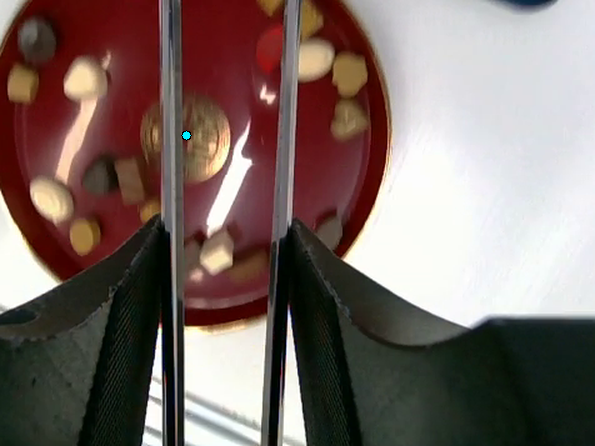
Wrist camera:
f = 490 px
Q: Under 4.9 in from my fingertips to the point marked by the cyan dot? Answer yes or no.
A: no
